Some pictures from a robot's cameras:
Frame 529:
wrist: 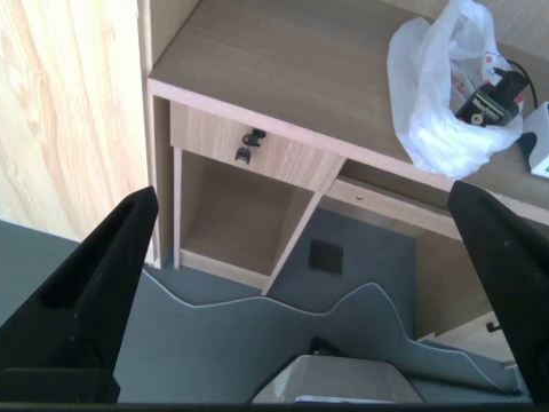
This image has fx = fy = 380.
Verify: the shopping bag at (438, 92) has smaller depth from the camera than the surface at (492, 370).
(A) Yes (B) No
A
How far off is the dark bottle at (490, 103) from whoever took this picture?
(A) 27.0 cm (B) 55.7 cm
B
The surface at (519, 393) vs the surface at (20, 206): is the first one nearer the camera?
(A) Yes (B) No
B
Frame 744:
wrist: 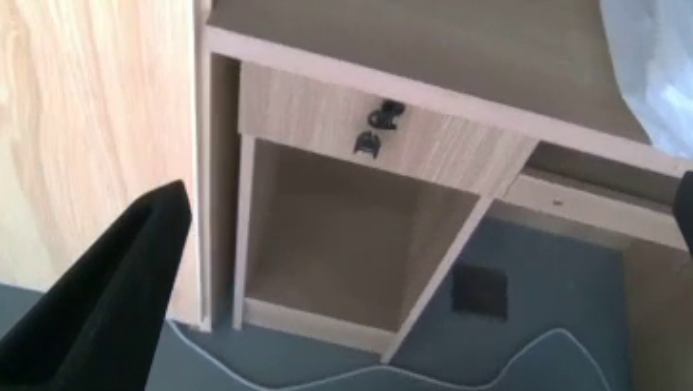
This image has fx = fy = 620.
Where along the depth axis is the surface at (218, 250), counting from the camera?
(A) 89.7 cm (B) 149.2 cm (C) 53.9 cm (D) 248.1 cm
A
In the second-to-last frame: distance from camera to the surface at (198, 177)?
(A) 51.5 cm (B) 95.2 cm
B
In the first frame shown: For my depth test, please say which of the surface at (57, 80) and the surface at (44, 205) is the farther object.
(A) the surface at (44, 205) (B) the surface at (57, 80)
A
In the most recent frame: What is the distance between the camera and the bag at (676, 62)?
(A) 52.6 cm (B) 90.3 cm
A
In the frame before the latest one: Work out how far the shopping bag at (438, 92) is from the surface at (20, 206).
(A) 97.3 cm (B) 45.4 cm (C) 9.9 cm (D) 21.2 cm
A
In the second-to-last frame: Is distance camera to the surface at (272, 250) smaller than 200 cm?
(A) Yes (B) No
A
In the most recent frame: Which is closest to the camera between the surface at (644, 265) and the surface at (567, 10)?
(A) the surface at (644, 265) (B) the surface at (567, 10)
B
